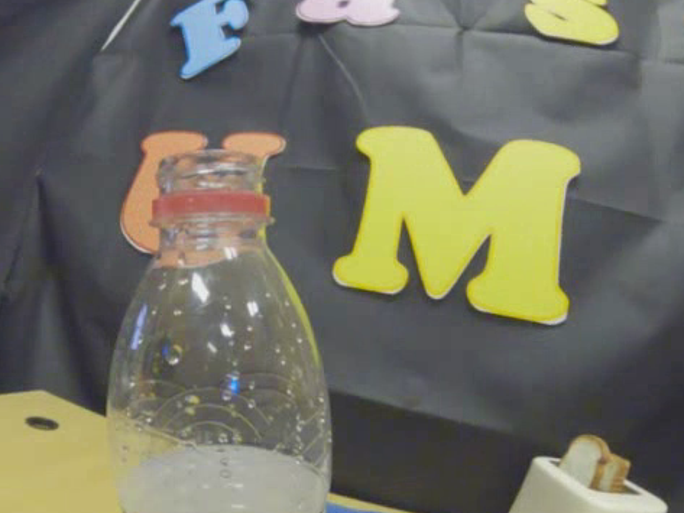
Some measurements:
Seen from the camera, point (60,483) lies at a depth of 42.7 centimeters.
Between point (18,322) and point (619,333), the one closer to the camera is point (619,333).
Point (435,437) sits 60.6 centimeters from the camera.
Looking at point (243,447) and point (29,335), the one further back is point (29,335).
